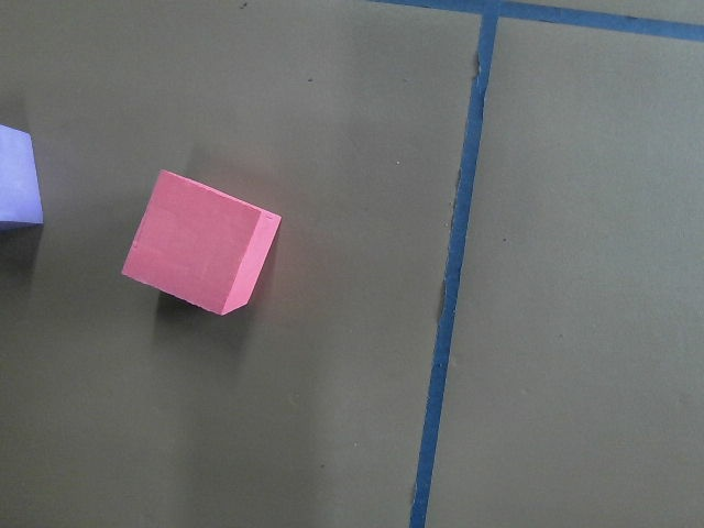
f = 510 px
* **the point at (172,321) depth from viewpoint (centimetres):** 33.8
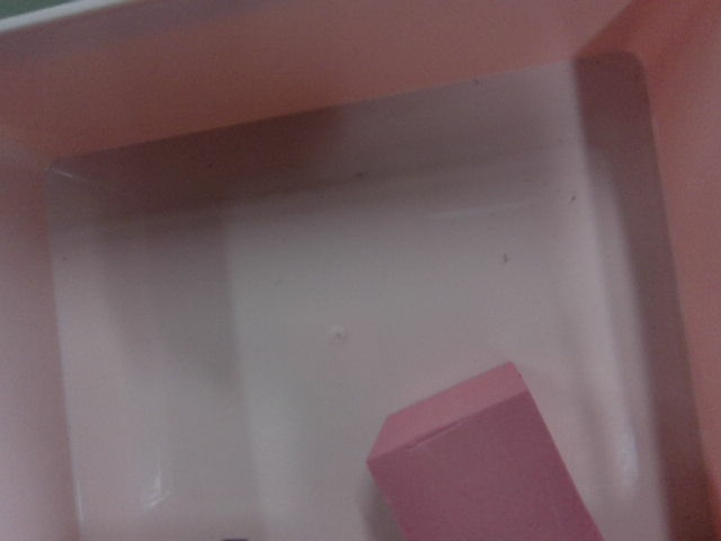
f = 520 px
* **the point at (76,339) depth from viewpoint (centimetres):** 27.3
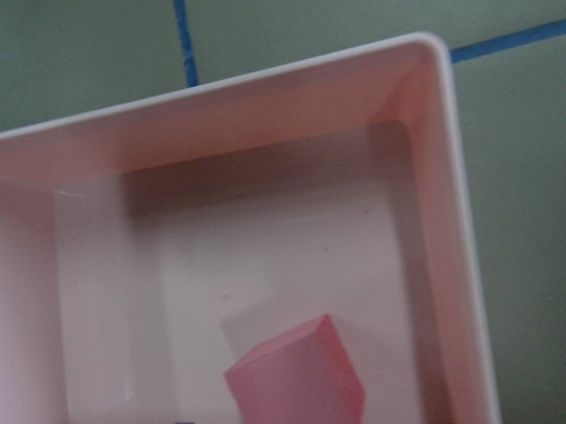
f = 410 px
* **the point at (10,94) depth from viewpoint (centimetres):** 38.0
